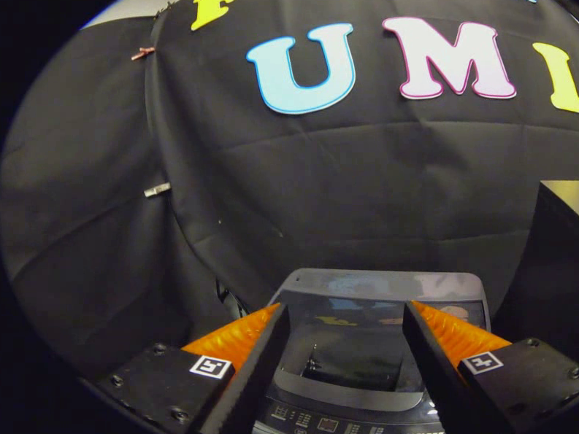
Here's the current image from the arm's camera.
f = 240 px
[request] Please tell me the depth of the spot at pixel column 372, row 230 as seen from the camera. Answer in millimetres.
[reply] Approx. 647 millimetres
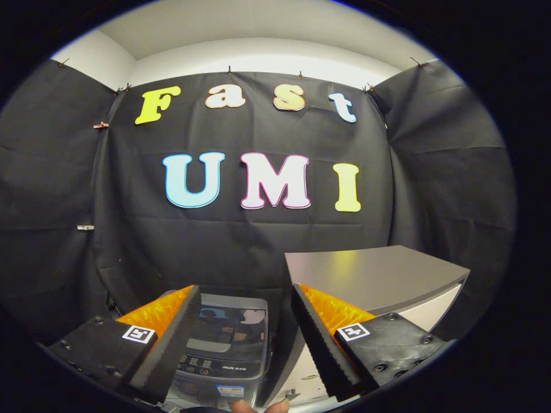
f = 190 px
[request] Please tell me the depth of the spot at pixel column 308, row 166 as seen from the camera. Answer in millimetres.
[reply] Approx. 922 millimetres
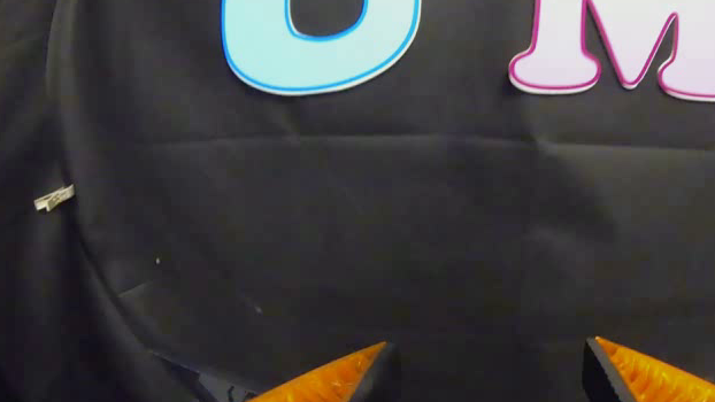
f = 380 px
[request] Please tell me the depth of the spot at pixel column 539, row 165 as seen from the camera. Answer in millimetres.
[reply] Approx. 456 millimetres
